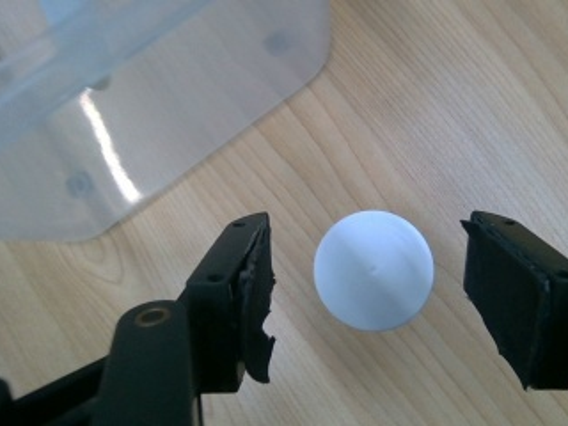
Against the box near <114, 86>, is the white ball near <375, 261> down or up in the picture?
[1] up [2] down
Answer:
2
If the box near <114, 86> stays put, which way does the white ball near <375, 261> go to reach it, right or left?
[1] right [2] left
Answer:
2
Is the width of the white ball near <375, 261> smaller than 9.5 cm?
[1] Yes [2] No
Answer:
1
